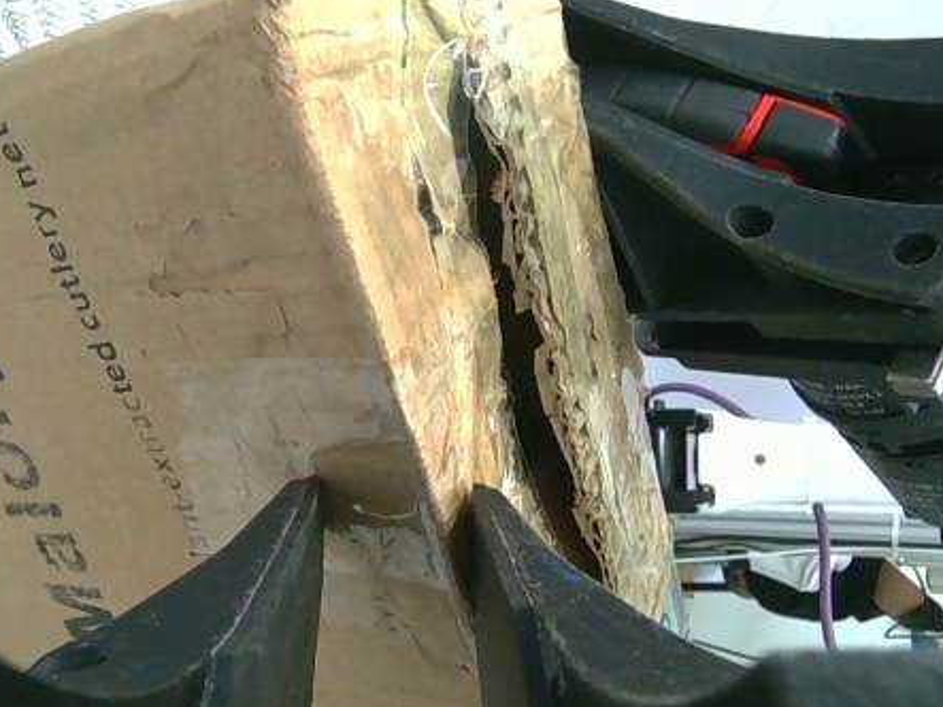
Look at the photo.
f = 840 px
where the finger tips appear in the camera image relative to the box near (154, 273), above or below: below
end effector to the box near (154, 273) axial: 14 mm
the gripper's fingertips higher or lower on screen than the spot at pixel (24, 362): lower
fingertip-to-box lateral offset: left 37 mm
